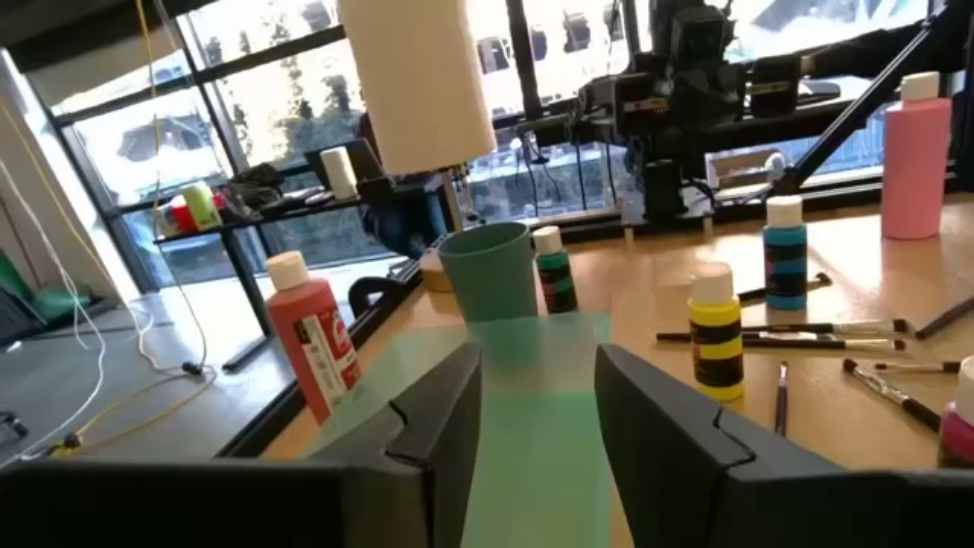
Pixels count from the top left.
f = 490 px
With the photo rotated by one half turn, is the blue bottle located at (786, 235) to the right or left of the white cap located at (285, 265)?
=> left
After a horizontal flip of the picture, would the white cap located at (285, 265) sit further to the right or left than the blue bottle located at (786, 235)?
=> right
